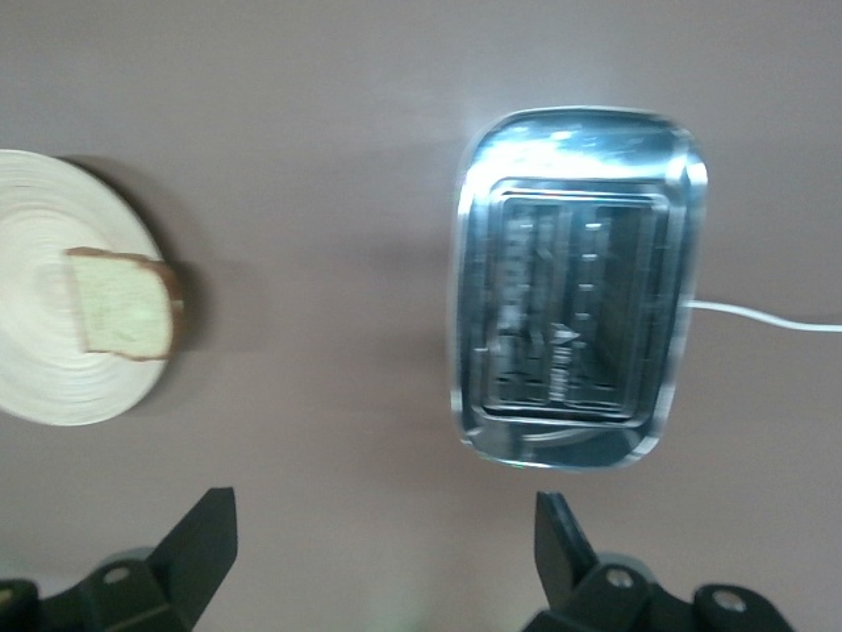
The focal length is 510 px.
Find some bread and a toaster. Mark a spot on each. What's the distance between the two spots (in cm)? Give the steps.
Bread: at (125, 306), depth: about 52.7 cm
Toaster: at (579, 285), depth: about 34.8 cm
Gap across the image: about 41.8 cm
Depth gap = 52.7 - 34.8 = 17.9 cm
Distance = sqrt(gap across the image^2 + depth gap^2) = sqrt(41.8^2 + 17.9^2) = 45.5 cm
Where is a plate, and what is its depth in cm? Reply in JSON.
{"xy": [40, 356], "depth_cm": 59.5}
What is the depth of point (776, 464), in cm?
54.4
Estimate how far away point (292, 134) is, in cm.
50.8
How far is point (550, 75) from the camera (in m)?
0.468
